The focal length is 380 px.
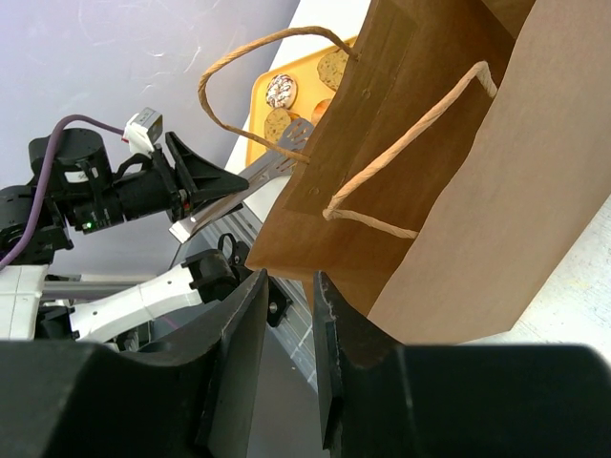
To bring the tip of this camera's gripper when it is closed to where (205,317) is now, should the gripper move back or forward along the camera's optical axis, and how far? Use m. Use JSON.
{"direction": "back", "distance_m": 0.054}

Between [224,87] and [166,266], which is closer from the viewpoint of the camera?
[224,87]

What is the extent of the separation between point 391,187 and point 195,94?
586mm

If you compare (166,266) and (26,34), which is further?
(166,266)

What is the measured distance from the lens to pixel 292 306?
68.2cm

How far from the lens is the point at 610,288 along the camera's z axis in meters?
0.37

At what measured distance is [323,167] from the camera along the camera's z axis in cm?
27.1

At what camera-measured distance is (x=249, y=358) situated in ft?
0.36

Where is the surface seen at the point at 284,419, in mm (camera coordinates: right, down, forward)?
(-37, 329, 661)

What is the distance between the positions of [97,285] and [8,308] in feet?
1.45

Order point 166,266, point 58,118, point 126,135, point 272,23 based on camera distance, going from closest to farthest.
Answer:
point 126,135, point 58,118, point 272,23, point 166,266

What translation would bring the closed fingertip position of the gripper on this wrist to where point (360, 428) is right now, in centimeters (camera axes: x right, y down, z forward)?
(1.5, 1.4, -9.1)

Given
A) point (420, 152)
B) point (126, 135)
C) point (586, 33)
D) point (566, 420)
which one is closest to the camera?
point (566, 420)

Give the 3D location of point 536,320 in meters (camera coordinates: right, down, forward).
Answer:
(0.259, 0.096, 0.416)

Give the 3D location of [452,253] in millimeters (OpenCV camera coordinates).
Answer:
(87, 11, 221)

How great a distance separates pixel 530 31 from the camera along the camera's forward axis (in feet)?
0.55

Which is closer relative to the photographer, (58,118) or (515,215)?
(515,215)

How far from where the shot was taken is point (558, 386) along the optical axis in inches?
1.25

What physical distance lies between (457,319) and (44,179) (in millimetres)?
403

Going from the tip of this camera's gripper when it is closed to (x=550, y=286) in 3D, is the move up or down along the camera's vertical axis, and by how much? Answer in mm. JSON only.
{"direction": "down", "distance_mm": 41}

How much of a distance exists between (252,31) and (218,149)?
0.860ft

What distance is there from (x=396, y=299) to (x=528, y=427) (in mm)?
183

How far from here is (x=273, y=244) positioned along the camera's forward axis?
28.4 cm

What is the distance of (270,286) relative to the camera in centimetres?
71.0

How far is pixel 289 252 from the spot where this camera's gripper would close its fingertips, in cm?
14.6

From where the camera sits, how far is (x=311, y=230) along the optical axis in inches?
11.74
